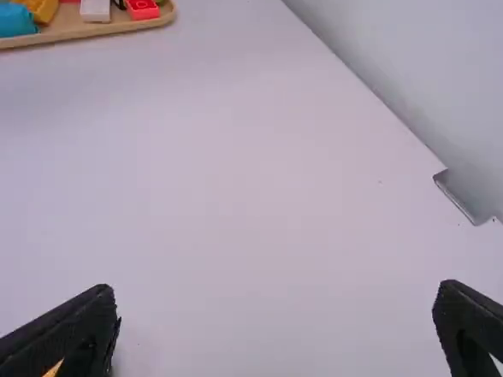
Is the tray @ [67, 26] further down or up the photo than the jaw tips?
Up

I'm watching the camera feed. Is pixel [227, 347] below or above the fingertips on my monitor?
Below

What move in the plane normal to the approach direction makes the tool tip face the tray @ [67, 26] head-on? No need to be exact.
25 cm left / 6 cm up

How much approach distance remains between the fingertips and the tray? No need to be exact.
Roughly 36 cm

